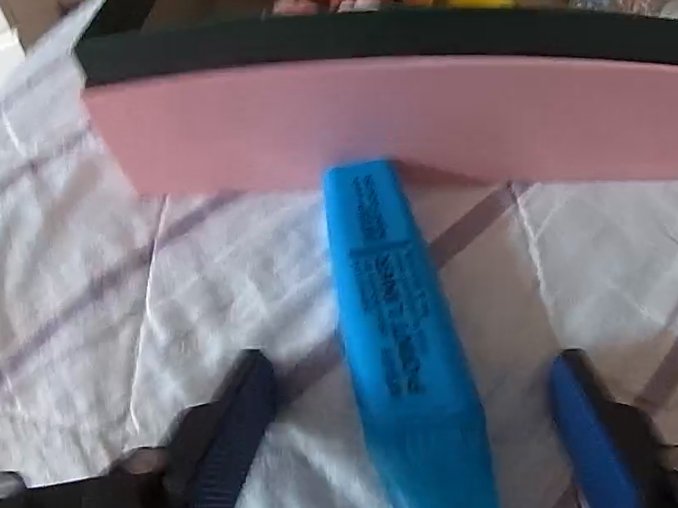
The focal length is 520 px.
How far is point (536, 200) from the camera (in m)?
0.148
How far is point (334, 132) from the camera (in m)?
0.133
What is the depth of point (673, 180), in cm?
15.4
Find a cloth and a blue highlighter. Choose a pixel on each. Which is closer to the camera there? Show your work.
Cloth: at (54, 313), depth ≈ 12.3 cm
Blue highlighter: at (417, 399), depth ≈ 10.2 cm
Comparison: 10.2 < 12.3
Closer: blue highlighter
